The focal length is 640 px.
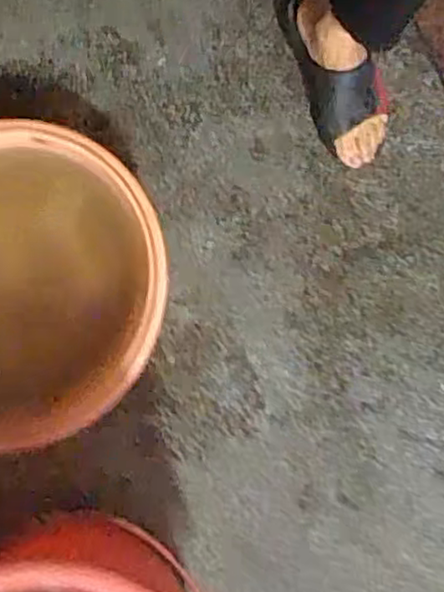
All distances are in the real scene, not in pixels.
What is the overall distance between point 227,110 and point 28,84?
28.2 centimetres

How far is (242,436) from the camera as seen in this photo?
0.820 m

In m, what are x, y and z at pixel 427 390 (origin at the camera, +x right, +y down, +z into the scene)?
(0.232, 0.096, 0.847)

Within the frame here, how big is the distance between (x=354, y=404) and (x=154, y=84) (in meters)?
0.476

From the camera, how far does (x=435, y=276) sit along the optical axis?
862 mm

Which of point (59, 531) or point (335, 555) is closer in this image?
point (59, 531)

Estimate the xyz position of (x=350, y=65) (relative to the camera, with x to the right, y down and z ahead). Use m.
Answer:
(0.160, -0.290, 0.795)

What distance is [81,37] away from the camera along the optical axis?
85.1 cm

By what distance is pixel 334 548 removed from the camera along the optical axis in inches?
32.08

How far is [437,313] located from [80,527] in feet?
1.580

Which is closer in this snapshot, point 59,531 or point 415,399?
point 59,531

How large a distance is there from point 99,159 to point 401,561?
21.52 inches

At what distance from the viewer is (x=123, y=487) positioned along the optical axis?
79.6 cm

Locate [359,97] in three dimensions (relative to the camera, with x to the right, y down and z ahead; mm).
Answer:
(172, -254, 815)

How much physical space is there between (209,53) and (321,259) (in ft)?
1.051

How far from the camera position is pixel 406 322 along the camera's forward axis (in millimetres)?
853

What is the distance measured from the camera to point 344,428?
836 mm

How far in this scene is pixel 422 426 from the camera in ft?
2.758

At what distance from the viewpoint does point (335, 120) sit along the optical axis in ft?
2.755

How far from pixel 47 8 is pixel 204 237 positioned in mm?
407
